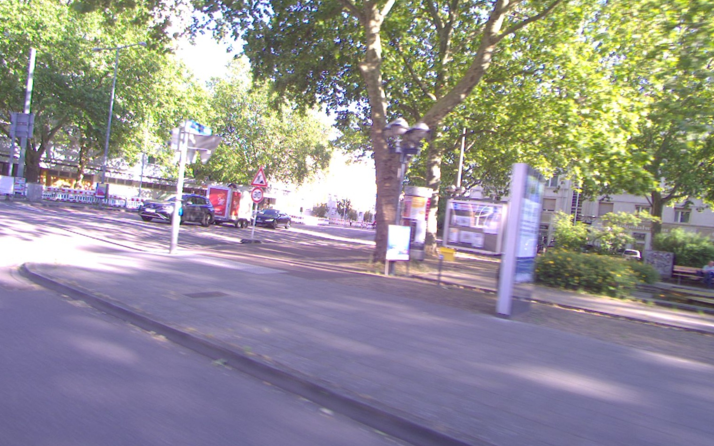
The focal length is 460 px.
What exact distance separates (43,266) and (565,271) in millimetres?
11611

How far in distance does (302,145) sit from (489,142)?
101 ft

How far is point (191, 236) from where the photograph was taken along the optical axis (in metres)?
18.8

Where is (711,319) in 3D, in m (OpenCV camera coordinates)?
(7.76, 2.03, 9.76)

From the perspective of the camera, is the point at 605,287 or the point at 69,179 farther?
the point at 69,179

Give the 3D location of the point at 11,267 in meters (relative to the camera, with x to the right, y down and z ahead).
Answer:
(-5.79, 0.72, 8.04)

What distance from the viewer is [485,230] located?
10.0 m

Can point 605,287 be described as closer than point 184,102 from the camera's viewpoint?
Yes

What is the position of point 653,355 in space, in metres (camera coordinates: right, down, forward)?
(3.89, 1.68, 5.87)

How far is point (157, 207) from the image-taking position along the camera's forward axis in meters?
22.8

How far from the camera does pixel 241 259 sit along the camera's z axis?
1220 centimetres

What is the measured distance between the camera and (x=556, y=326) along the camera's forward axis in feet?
22.9

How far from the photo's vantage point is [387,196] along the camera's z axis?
14170mm

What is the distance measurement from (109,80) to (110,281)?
34340 millimetres

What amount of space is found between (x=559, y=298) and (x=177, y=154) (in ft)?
32.7

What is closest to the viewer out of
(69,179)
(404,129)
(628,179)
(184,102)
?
(404,129)

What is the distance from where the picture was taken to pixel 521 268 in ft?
24.7

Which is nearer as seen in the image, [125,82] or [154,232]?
[154,232]

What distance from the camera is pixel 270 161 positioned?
203 feet

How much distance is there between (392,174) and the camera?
1433 cm

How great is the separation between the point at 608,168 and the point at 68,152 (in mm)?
56883

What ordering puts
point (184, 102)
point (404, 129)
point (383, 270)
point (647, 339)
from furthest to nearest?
point (184, 102) → point (383, 270) → point (404, 129) → point (647, 339)

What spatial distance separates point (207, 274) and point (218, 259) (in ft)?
8.97
